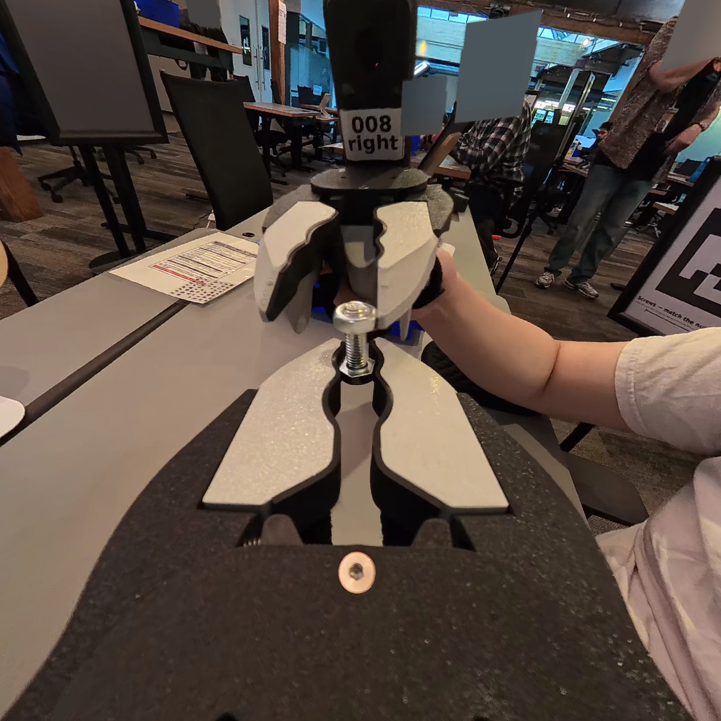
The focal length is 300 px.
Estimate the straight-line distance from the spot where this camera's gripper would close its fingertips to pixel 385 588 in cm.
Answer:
10.6

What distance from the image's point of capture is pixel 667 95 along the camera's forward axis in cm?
164.4

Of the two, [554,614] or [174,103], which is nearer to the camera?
[554,614]

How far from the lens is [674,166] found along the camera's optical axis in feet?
14.805

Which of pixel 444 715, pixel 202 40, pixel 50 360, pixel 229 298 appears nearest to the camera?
pixel 444 715

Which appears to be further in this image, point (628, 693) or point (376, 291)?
point (376, 291)

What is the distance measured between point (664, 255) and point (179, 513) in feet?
2.808

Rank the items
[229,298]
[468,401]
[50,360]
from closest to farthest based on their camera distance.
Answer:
[468,401] < [50,360] < [229,298]

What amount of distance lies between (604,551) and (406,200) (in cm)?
43.3

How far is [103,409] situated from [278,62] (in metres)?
6.782

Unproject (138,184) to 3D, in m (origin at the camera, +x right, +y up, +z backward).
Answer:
(-2.308, 1.832, -3.143)

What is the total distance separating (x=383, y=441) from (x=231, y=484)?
0.037 meters

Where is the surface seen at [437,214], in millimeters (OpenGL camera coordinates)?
(38, 72, -149)

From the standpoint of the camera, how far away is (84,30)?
1.880 ft

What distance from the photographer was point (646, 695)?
0.041m

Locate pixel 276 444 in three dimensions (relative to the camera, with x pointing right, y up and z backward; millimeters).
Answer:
(-21, -21, -76)

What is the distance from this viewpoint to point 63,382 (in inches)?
13.64

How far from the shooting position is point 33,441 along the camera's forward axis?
29.2cm

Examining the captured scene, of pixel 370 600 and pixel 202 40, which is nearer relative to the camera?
pixel 370 600

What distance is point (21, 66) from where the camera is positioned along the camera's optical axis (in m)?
0.525

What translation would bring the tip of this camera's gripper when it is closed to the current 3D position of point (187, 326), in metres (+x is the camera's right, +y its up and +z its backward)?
(-0.260, 0.043, -0.310)

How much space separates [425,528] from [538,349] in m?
0.332

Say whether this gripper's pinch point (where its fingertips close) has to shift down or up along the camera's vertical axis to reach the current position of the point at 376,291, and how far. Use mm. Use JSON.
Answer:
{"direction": "up", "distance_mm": 18}

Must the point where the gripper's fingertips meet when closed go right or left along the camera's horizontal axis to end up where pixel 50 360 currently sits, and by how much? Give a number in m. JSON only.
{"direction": "left", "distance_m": 0.376}

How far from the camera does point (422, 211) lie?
0.153 meters

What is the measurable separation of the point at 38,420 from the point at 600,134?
3.689 meters

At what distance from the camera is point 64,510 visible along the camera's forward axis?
0.252 meters
